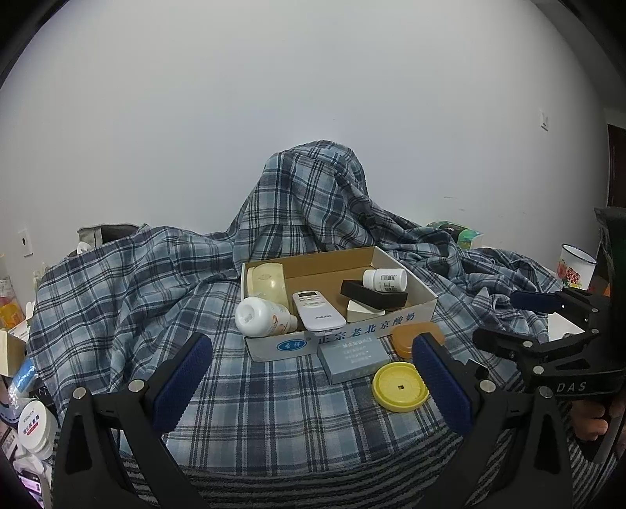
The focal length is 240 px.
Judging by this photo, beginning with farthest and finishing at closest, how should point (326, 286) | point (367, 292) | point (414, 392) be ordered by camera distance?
point (326, 286) > point (367, 292) > point (414, 392)

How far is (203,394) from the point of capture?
0.659ft

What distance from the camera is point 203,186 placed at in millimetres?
469

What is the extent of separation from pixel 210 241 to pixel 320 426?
36.9cm

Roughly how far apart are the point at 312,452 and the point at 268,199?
13.19 inches

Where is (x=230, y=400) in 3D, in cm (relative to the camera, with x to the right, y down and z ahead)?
(-8.1, 13.3, 19.9)

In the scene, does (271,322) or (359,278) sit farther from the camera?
(359,278)

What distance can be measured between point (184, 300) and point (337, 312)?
0.23 metres

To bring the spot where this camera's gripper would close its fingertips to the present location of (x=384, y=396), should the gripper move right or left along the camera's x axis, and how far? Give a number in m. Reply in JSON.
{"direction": "right", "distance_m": 0.065}

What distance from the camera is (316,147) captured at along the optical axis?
382 millimetres

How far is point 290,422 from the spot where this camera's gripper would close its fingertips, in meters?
0.12

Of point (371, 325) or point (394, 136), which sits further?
point (394, 136)

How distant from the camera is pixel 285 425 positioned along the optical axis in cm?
17.7

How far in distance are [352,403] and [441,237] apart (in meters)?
0.34

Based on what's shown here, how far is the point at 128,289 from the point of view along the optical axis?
0.29 m

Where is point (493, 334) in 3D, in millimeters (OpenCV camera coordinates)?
(127, 49, 130)

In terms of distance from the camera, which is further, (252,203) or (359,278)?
(359,278)

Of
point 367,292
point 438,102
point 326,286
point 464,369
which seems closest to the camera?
point 464,369

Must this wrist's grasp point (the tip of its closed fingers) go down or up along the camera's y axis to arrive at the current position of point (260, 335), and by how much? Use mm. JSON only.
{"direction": "down", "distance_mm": 33}

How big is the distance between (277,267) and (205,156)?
334 mm

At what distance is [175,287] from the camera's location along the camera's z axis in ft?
1.09

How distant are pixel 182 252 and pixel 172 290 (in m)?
0.07

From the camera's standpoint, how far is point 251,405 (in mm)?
196

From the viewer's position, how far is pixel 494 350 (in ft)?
0.41

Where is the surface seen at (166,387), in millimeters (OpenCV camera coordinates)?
(-50, 42, 64)

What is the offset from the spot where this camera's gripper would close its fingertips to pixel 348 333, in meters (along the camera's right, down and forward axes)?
(0.039, 0.042, 0.126)

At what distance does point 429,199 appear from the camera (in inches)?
23.75
